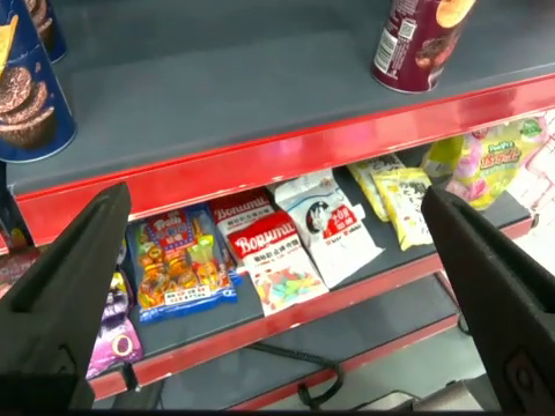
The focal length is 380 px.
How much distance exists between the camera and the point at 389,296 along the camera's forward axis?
1129 millimetres

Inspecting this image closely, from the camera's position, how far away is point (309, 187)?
756mm

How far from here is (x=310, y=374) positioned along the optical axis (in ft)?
3.226

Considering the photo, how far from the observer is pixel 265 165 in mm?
319

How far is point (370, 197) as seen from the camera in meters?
0.818

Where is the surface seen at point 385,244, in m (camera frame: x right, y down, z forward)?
(0.210, 0.072, 0.761)

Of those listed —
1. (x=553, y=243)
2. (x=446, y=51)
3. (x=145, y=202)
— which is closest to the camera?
(x=145, y=202)

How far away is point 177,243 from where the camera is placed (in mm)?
662

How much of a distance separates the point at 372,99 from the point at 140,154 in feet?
0.700

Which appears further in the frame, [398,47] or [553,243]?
[553,243]

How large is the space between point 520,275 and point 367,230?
2.271 feet

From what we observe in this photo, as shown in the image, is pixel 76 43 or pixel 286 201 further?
pixel 286 201

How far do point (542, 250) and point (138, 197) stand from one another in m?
1.496

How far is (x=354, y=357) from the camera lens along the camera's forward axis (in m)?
1.022

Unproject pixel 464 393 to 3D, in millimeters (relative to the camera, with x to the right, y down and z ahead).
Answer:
(136, 136, 285)

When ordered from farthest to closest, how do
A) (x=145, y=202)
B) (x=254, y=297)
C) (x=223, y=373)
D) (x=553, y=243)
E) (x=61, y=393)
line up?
(x=553, y=243) → (x=223, y=373) → (x=254, y=297) → (x=145, y=202) → (x=61, y=393)

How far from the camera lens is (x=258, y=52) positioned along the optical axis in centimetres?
39.5

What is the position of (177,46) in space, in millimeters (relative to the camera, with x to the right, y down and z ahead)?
(-105, -168, 390)

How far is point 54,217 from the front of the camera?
0.871ft

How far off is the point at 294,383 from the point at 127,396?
0.407 meters

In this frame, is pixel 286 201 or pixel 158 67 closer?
pixel 158 67

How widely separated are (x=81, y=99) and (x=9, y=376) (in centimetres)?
31.5

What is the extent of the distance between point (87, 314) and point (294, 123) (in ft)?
0.861
